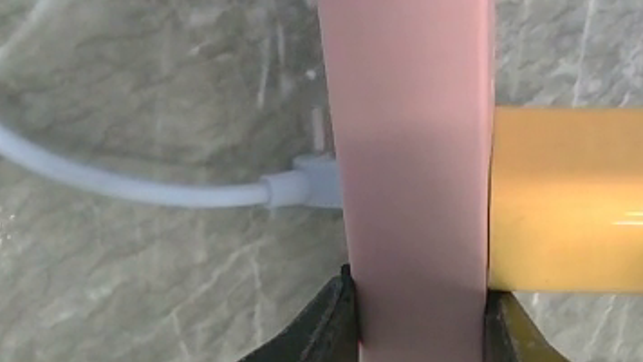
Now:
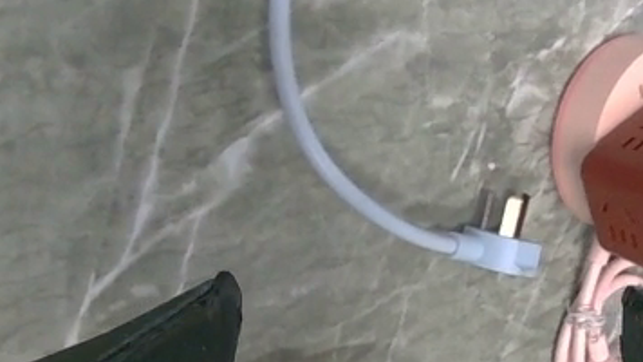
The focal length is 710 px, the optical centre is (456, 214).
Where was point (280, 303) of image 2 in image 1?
[80, 312]
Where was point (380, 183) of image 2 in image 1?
[156, 140]
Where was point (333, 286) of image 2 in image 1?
[144, 274]
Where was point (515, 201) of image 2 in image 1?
hidden
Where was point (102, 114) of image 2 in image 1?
out of view
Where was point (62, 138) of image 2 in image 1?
out of view
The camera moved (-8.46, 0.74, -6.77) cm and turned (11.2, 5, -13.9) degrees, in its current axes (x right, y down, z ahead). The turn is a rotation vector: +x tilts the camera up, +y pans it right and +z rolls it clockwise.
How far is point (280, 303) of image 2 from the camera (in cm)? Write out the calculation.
Match in image 1: (80, 312)
Lens distortion: small
Corrected for the turn = (80, 312) rotated by (-11.2, -5, 13.9) degrees = (-50, 355)
Parallax in x = -50 - 280 = -330 px
Pixels from centre = -50 - 456 = -506 px
Depth = (focal length · move right - pixels from centre · move ahead) / parallax = (710 · (-8.46) - (-506) · (-6.77)) / (-330) = (-6006.6 - 3425.62) / (-330) = -9432.22 / (-330) = 28.6 cm
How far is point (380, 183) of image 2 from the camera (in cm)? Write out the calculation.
Match in image 1: (156, 140)
Lens distortion: small
Corrected for the turn = (156, 140) rotated by (-11.2, -5, 13.9) degrees = (95, 198)
Parallax in x = 95 - 380 = -285 px
Pixels from centre = 95 - 456 = -361 px
Depth = (focal length · move right - pixels from centre · move ahead) / parallax = (710 · (-8.46) - (-361) · (-6.77)) / (-285) = (-6006.6 - 2443.97) / (-285) = -8450.57 / (-285) = 29.7 cm
